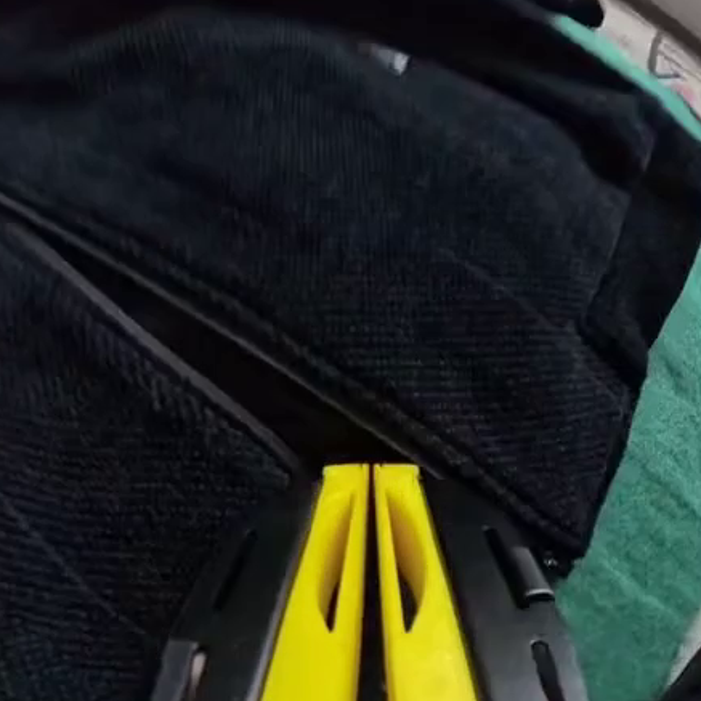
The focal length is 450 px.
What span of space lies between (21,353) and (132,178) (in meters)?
0.10

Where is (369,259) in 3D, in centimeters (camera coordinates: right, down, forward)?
(0.8, -4.0, 20.1)

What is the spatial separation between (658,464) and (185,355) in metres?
0.27

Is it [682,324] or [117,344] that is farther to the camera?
[682,324]

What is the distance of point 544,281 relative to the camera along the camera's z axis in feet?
0.72

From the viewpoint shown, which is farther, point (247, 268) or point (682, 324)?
point (682, 324)

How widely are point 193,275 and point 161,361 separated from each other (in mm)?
39

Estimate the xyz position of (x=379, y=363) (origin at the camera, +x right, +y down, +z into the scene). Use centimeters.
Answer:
(1.1, 0.5, 17.9)

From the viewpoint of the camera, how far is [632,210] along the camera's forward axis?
10.10 inches

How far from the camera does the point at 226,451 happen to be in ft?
0.51

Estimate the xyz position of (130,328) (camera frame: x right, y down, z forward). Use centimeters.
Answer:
(-8.6, -1.3, 17.1)

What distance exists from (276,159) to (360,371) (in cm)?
12.1

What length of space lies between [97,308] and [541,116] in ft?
0.91

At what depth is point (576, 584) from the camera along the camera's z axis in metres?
0.19

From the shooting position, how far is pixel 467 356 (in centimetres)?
19.3

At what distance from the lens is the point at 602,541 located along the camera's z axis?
0.20m

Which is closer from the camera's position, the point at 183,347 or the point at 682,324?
the point at 183,347

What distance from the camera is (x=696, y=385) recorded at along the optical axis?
0.848 feet

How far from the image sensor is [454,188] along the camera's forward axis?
0.751 feet

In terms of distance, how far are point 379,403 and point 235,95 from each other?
0.19m

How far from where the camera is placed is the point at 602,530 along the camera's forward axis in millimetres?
206
